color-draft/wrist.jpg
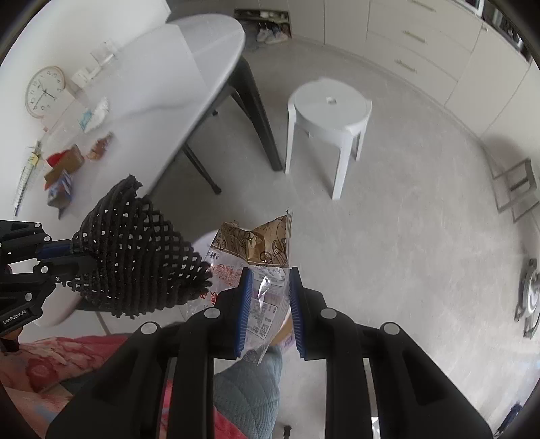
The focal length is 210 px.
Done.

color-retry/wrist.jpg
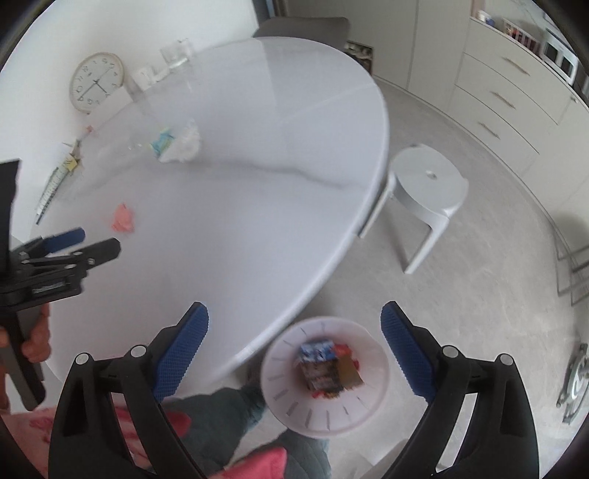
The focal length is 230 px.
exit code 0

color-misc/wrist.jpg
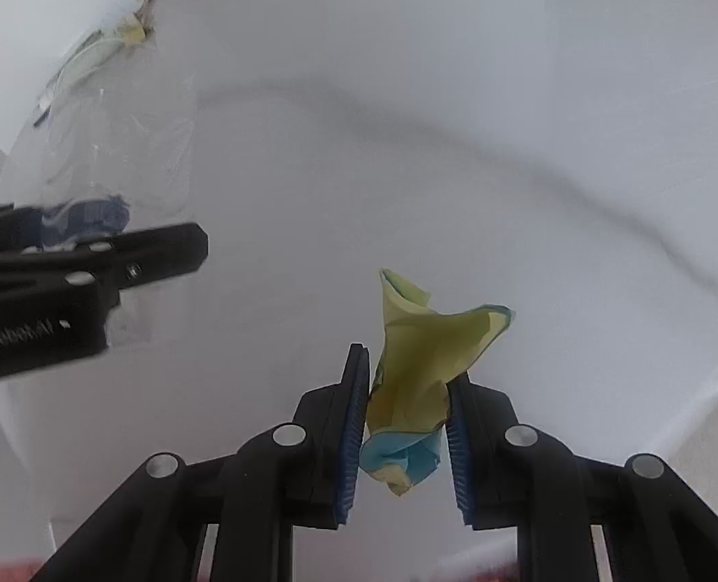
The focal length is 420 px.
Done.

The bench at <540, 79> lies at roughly 28.7 centimetres from the camera.
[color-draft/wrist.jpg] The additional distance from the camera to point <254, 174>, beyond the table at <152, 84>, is 74.2 centimetres.
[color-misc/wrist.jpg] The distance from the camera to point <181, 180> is 35.5 centimetres.
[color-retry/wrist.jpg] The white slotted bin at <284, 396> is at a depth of 41.6 centimetres.
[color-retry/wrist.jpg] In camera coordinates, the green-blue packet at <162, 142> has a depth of 33.5 centimetres.
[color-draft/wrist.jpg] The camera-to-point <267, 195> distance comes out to 99.7 centimetres.
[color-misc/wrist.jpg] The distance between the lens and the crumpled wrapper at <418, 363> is 11.5 centimetres.
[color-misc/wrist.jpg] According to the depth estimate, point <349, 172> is 30.0 centimetres from the camera.
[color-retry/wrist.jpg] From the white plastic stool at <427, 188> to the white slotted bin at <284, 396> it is 68.6 centimetres.
